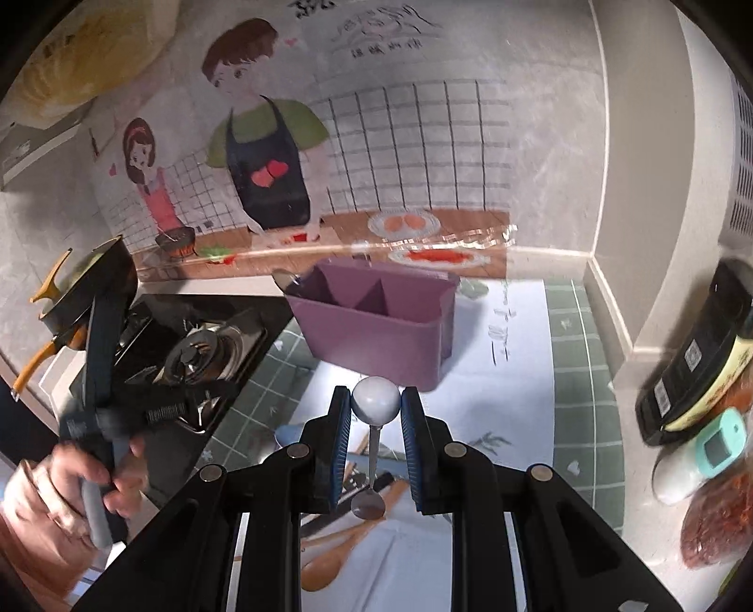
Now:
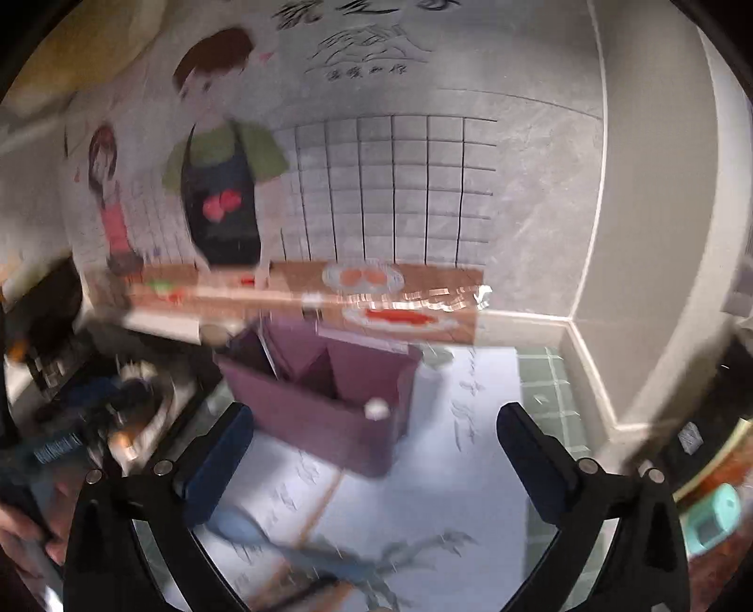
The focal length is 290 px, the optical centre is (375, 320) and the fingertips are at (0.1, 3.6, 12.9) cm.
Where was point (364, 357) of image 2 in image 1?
[410, 284]
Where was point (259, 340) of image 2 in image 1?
[323, 275]
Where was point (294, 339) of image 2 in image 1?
[351, 274]
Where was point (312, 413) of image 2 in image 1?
[372, 329]
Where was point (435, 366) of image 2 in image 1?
[472, 297]
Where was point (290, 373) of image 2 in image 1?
[349, 302]
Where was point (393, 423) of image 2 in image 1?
[438, 335]
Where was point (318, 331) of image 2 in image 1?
[371, 265]
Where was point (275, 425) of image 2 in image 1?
[338, 352]
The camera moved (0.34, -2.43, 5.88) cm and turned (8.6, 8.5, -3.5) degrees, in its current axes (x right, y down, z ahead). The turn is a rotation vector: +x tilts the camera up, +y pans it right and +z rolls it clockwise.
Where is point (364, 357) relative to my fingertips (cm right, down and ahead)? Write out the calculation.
In image 1: (410, 284)
Lens distortion: small
Corrected for the turn = (410, 284) rotated by (-8.6, -8.5, 3.5) degrees = (367, 329)
Shift in y = 329 - 357 = -28 px
Pixels from centre = 329 - 320 = 9 px
Depth = (focal length · move down - pixels from centre · move ahead) / shift = (290 · (-2.43) - 9 · 5.88) / (-28) = (-704.7 - 52.92) / (-28) = -757.62 / (-28) = 27.1 cm
Right of the camera = (x - centre x) · depth / focal length = (364 - 375) · 27.1 / 290 = -1.0 cm
Down from the camera = (y - centre y) · depth / focal length = (357 - 320) · 27.1 / 290 = 3.5 cm
From the fingertips = (right, down, depth) - fingertips = (-1.0, 3.5, 27.1) - (0.1, 3.6, 12.9) = (-1.1, -0.1, 14.2) cm
Between the fingers? no
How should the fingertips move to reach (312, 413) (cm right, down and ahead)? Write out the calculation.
In image 1: (372, 329)
Lens distortion: too large to triangulate
Depth by eye ≈ 21.9 cm
Right of the camera ≈ -5.0 cm
Down from the camera ≈ 7.4 cm
From the fingertips = (right, down, depth) - fingertips = (-5.0, 7.4, 21.9) - (0.1, 3.6, 12.9) = (-5.1, 3.8, 9.0) cm
Between the fingers? no
